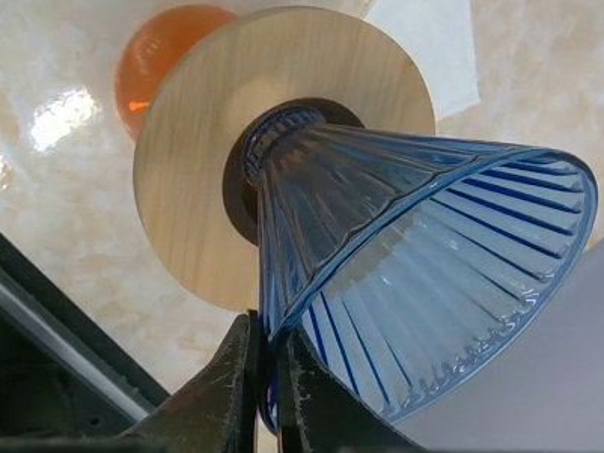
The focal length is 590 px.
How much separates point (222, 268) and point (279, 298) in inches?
3.80

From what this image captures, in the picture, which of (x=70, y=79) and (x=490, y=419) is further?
(x=490, y=419)

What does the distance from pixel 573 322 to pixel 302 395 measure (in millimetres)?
567

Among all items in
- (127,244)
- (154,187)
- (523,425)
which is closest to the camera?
(154,187)

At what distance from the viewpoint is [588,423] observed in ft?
1.674

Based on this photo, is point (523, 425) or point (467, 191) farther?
point (523, 425)

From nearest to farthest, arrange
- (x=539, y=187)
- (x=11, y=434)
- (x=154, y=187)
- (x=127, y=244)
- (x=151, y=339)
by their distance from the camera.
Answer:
(x=539, y=187)
(x=154, y=187)
(x=11, y=434)
(x=127, y=244)
(x=151, y=339)

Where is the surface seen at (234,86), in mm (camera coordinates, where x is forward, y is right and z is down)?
(196, -23, -46)

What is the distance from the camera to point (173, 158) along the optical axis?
7.78 inches

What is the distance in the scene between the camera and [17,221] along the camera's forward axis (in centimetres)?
32.5

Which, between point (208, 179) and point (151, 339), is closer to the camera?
point (208, 179)

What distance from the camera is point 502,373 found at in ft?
1.890

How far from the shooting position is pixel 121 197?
0.345m

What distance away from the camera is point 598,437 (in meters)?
0.500

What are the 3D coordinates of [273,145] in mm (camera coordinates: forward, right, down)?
(195, -9, -27)

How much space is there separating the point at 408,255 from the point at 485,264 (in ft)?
0.077

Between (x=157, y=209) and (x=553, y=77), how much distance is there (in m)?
0.352

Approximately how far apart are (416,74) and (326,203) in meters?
0.107

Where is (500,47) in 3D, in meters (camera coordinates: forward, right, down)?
(0.411, 0.136, -0.123)

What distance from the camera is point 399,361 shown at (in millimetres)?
183

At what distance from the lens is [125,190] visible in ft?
1.128

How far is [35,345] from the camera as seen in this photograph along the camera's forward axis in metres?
0.354

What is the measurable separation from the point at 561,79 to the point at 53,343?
0.403 m
